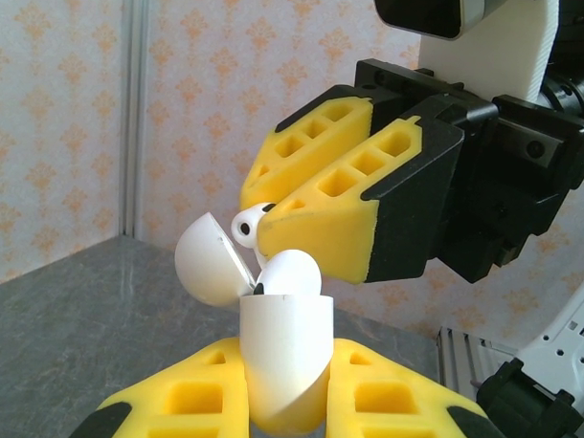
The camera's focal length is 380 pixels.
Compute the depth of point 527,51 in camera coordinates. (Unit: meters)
0.127 m

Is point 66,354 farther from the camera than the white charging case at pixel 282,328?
yes

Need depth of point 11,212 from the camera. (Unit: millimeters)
621 mm

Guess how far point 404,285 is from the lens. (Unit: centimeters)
72.9 cm

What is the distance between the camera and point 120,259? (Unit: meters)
0.744 m

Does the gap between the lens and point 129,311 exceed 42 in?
no

